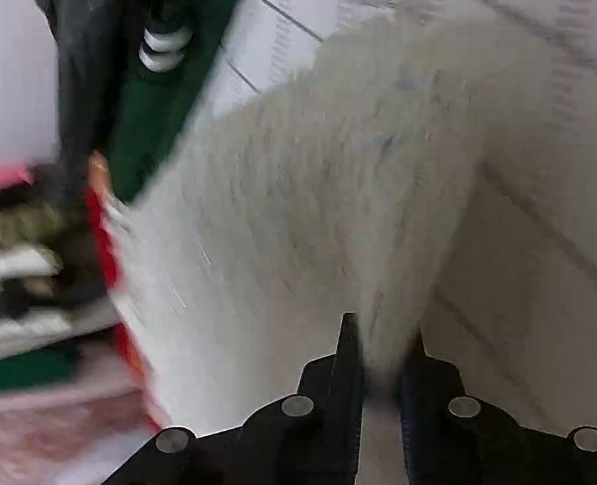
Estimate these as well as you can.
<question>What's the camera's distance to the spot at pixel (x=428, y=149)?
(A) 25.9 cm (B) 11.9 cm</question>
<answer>B</answer>
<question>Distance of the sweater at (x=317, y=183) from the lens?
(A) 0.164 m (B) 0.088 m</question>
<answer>A</answer>
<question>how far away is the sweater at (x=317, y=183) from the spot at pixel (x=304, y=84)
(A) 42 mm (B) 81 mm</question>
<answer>A</answer>
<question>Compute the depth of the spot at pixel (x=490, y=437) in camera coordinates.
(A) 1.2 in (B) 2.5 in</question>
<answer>B</answer>
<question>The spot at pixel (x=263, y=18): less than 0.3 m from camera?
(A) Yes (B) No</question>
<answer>A</answer>
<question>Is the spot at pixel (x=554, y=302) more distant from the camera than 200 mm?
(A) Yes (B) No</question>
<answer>B</answer>
